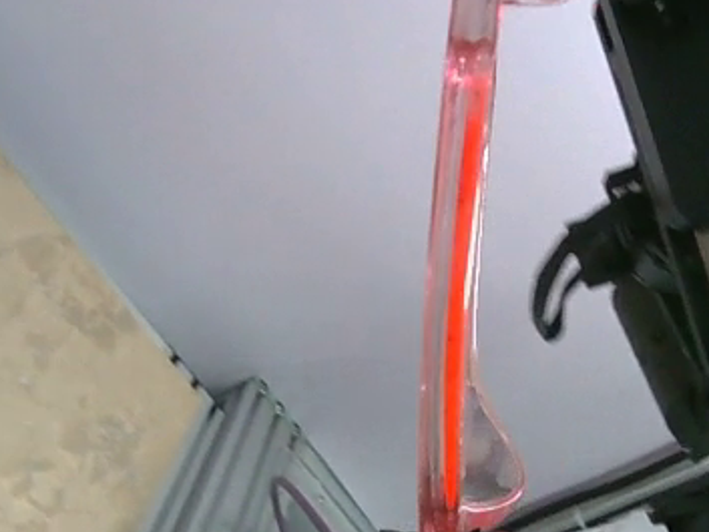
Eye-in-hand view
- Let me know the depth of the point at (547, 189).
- 66.2 centimetres
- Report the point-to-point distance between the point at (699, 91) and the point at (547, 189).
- 51.0 centimetres
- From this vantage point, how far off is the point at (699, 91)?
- 16.1 centimetres
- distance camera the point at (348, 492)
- 83.5 centimetres
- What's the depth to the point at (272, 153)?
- 67.7 centimetres
